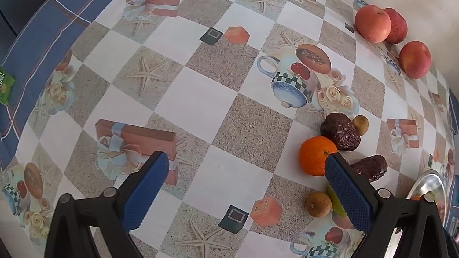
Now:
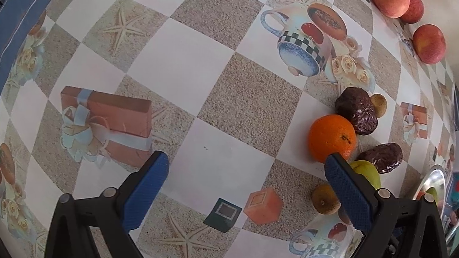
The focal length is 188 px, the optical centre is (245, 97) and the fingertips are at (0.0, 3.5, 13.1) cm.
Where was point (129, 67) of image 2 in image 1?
[156, 106]
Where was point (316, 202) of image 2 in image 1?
[308, 207]
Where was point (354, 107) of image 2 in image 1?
[333, 129]
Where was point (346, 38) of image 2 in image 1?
[330, 71]
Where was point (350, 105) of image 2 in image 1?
[330, 128]
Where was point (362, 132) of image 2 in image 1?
[346, 148]
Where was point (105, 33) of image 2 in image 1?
[132, 77]
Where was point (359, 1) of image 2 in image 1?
[343, 34]
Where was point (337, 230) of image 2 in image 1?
[333, 233]
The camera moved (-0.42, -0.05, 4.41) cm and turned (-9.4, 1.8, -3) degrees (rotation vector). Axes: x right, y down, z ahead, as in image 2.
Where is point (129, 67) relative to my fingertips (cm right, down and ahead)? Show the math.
Match in image 1: (156, 106)
Lens distortion: too large to triangulate
Estimated depth ≈ 12.5 cm
Right of the camera ≈ -9.0 cm
Down from the camera ≈ -2.4 cm
From the fingertips = (right, down, depth) − fingertips = (-9.0, -2.4, 12.5) − (0.0, 3.5, 13.1) = (-9.0, -5.9, -0.6) cm
Between the fingers? no
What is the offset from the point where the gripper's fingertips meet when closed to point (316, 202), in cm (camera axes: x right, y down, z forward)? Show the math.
Match in image 1: (308, 207)
Lens distortion: too large to triangulate
Estimated depth ≈ 12.1 cm
Right of the camera ≈ 5.5 cm
Down from the camera ≈ 8.1 cm
From the fingertips = (right, down, depth) − fingertips = (5.5, 8.1, 12.1) − (0.0, 3.5, 13.1) = (5.5, 4.6, -1.0) cm
Between the fingers? no
